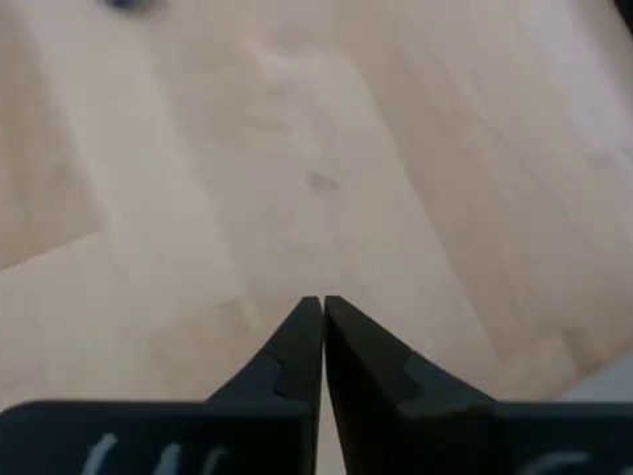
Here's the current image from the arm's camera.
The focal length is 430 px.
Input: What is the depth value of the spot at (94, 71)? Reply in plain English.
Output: Along the camera's viewing axis, the spot at (94, 71) is 0.191 m out.
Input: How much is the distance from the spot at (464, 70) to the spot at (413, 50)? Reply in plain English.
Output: The segment joining the spot at (464, 70) and the spot at (413, 50) has a length of 0.029 m.
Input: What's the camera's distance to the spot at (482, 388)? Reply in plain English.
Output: The z-distance from the camera to the spot at (482, 388) is 0.198 m.
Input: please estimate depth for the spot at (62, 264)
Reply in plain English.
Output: The spot at (62, 264) sits 0.173 m from the camera.
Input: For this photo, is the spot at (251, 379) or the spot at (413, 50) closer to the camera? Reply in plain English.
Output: Between the spot at (251, 379) and the spot at (413, 50), the one closer to the camera is the spot at (251, 379).
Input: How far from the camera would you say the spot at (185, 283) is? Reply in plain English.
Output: In this image, the depth of the spot at (185, 283) is roughly 0.181 m.
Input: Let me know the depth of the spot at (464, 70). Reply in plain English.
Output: Relative to the camera, the spot at (464, 70) sits at a depth of 0.228 m.
